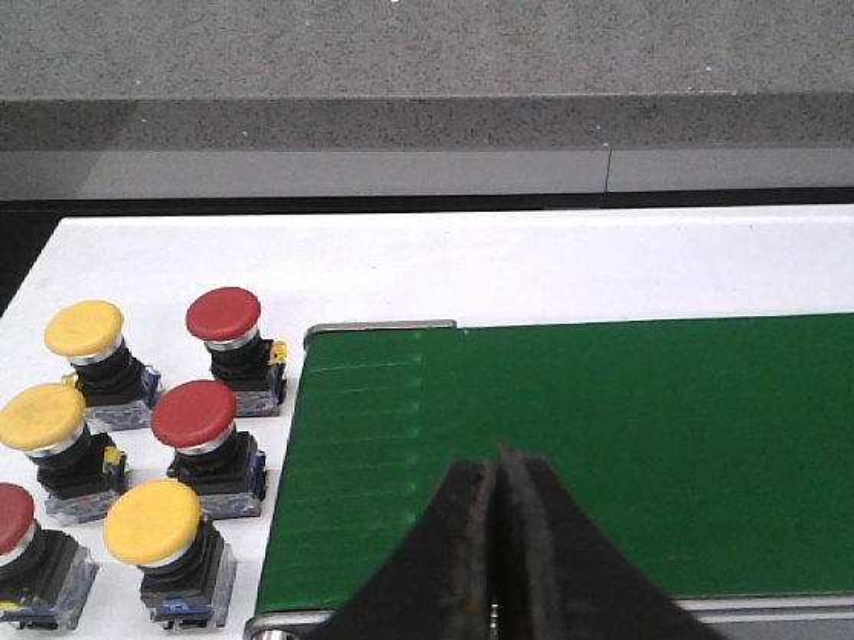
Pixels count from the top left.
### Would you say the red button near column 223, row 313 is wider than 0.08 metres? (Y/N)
N.

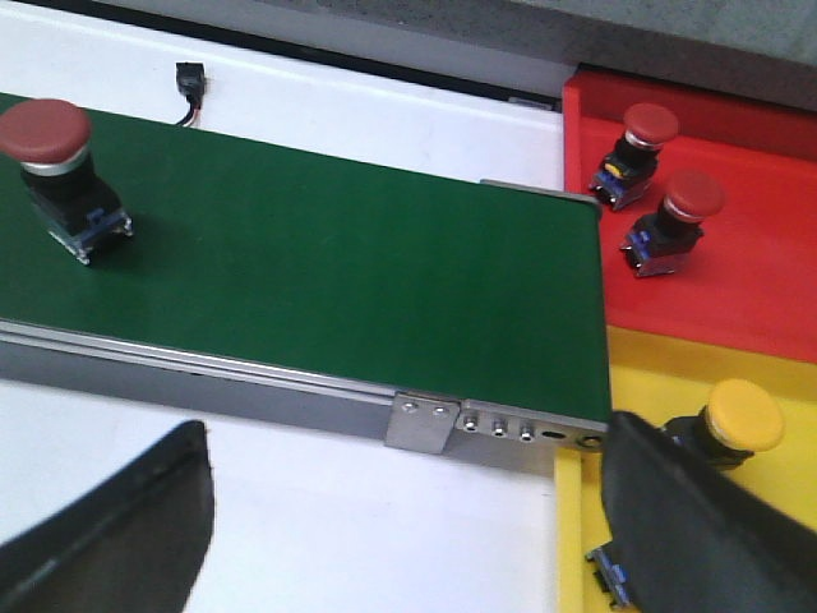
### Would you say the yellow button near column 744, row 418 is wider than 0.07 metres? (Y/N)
N.

